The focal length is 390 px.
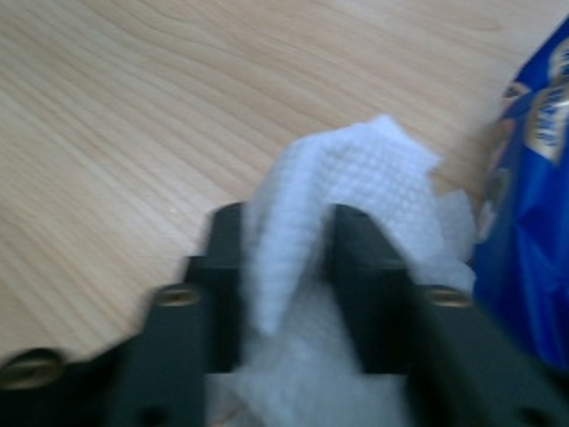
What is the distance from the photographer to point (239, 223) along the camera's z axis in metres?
0.089

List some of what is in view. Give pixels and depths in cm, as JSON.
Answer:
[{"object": "table", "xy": [59, 134], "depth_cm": 13.2}, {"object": "packet", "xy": [564, 205], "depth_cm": 9.5}]

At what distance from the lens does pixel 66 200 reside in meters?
0.119

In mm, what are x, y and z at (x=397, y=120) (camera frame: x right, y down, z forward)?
(42, -35, 148)

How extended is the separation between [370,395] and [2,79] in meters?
0.169

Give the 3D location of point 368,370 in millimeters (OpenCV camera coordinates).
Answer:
(16, 31, 76)

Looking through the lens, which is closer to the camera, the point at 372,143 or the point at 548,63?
the point at 372,143

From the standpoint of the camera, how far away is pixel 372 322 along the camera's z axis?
7.4 centimetres

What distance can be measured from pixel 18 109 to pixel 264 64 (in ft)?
0.313

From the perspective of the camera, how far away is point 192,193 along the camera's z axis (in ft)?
0.407

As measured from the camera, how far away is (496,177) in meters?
0.109

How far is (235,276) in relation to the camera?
0.072 m

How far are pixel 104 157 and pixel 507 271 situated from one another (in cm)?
12.3

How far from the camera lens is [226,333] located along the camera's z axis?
0.239 ft

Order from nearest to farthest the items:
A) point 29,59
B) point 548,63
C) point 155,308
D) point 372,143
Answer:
point 155,308
point 372,143
point 548,63
point 29,59

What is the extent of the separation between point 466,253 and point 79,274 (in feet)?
0.347

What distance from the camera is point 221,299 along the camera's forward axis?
0.071 meters

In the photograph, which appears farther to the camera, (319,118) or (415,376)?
(319,118)
